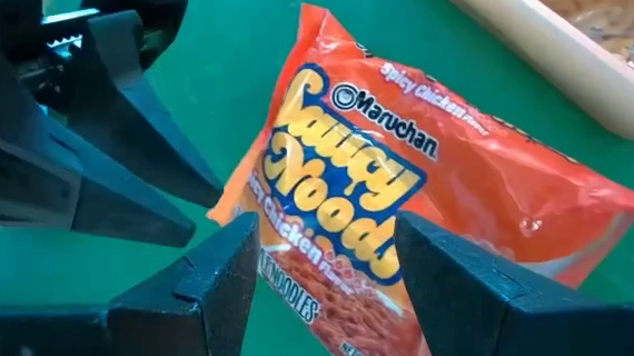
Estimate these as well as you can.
In this image, the closer of the tan tray near column 611, row 92 and the red Maruchan packet near column 376, row 147 to the gripper's fingertips is the red Maruchan packet.
Given the location of the yellow Maruchan ramen packet near column 606, row 0, the move that brings the red Maruchan packet near column 376, row 147 there in camera terms is 0.10 m to the right, 0.06 m up and 0.01 m forward.
